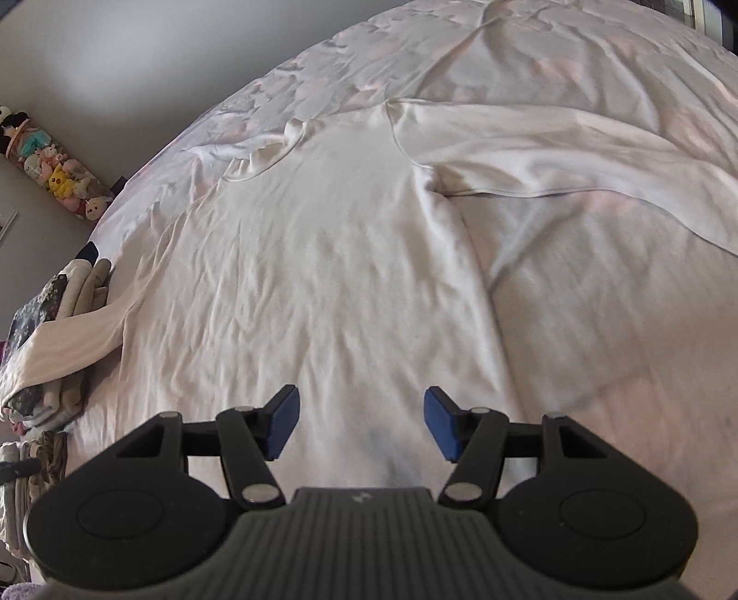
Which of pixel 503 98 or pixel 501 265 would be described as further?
pixel 503 98

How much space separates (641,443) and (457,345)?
0.424 feet

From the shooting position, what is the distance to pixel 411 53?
0.442 meters

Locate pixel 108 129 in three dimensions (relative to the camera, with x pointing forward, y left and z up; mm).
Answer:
(1383, 1471, 1044)

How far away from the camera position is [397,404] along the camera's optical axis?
0.207m

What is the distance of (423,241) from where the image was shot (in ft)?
0.840

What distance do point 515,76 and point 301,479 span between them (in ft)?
1.460

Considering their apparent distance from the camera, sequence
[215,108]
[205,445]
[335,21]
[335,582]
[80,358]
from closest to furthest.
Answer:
[335,582], [205,445], [80,358], [215,108], [335,21]

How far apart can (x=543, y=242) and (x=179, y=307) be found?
1.246ft

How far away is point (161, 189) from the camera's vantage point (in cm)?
65.0

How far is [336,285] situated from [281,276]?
67 mm

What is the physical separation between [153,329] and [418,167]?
355 millimetres

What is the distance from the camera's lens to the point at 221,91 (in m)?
1.415

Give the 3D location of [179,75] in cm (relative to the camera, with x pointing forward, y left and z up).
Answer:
(127.7, 93.7, 120.5)

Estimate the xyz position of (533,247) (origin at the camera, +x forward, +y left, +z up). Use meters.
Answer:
(0.211, -0.115, 0.043)

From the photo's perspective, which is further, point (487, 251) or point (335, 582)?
point (487, 251)

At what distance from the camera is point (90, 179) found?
151.8 centimetres

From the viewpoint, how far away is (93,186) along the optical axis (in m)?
1.549

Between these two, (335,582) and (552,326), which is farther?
(552,326)

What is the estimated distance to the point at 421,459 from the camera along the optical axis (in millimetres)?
184

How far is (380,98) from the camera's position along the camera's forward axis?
396 millimetres

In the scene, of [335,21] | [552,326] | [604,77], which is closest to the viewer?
[552,326]

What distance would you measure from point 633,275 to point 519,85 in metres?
0.255
